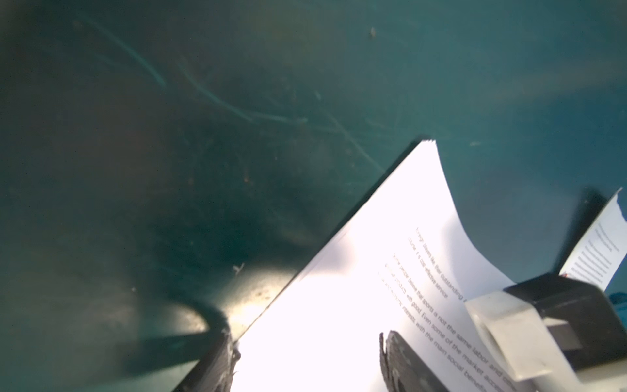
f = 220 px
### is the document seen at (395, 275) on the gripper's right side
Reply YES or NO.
YES

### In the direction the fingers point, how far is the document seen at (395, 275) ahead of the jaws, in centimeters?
3.5

